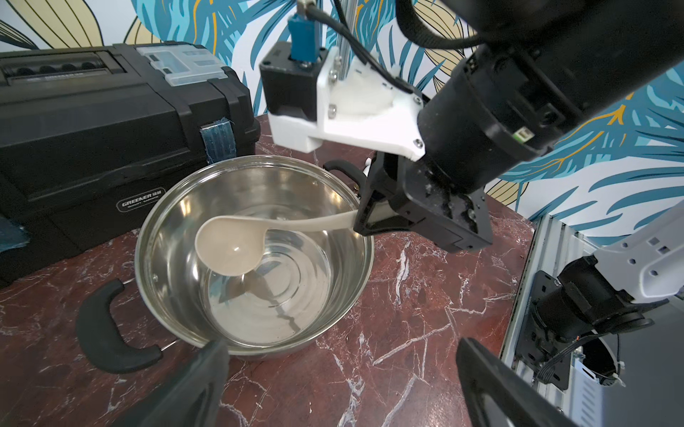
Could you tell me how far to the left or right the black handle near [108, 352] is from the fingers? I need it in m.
left by 0.176 m
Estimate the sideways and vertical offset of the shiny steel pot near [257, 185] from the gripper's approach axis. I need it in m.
left by 0.131 m, down by 0.046 m
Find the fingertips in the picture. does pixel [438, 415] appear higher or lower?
lower
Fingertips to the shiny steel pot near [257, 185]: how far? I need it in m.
0.322 m
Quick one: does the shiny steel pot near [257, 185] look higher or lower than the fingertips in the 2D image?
higher
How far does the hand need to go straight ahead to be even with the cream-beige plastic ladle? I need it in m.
0.210 m
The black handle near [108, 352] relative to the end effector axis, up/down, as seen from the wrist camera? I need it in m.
down by 0.081 m
